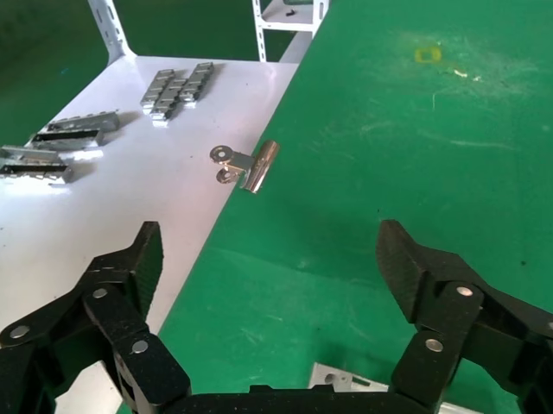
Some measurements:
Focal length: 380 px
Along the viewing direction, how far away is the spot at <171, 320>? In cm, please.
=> It's roughly 27.6 cm from the lens.
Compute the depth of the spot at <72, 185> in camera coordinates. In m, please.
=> 0.543 m from the camera.
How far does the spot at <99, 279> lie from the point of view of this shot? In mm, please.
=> The depth is 115 mm.
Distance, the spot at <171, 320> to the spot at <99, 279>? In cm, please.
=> Estimated: 17.4 cm.
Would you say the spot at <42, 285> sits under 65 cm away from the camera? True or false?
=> true
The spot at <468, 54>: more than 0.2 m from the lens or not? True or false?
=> true
